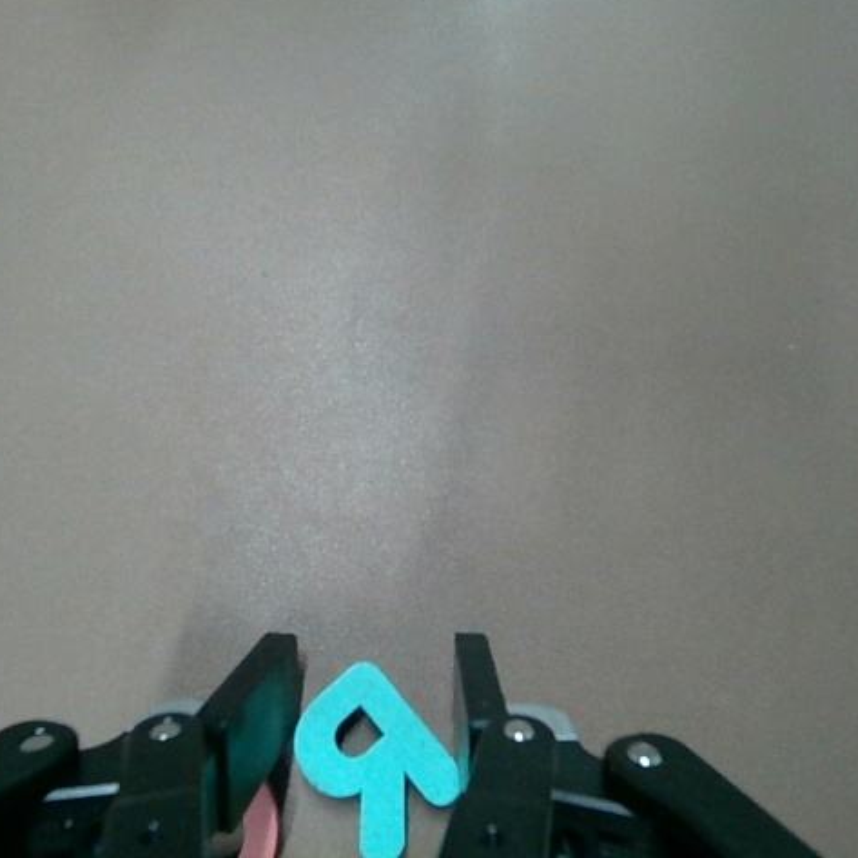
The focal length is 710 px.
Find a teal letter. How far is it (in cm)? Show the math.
Location: (374, 759)
Endpoints: (332, 797), (421, 723)
Apparent span = √((421 − 332)² + (797 − 723)²) = 116 px
Real span ≈ 2.3 cm
Distance = focal length × real span / apparent span = 710 × 2.3 / 116 = 14.1 cm
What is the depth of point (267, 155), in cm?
21.9
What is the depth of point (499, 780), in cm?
9.9
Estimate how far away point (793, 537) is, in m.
0.173
